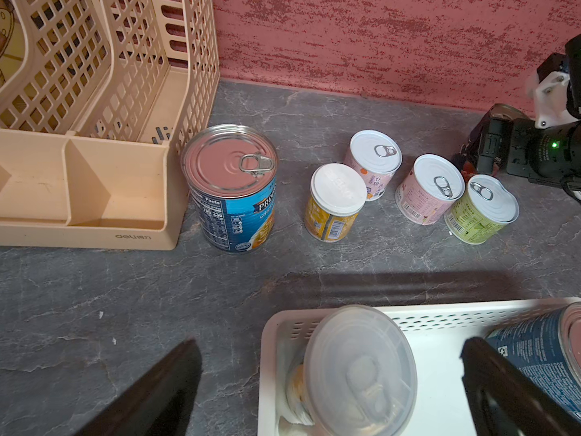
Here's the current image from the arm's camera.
Operator: Please work out how wide the yellow can seen at (337, 187) is. (in cm)
Robot: 5.9 cm.
Operator: The length of the yellow can seen at (337, 187) is what? (in cm)
Robot: 9.3 cm.
Operator: Between the beige file organizer seen at (68, 175) and the blue-labelled can seen at (230, 155), how far is it? (in cm)
Robot: 14.5 cm.
Operator: As seen in the photo, which lies farther from the camera: the blue-labelled can seen at (230, 155) or the yellow can seen at (337, 187)?
Robot: The yellow can.
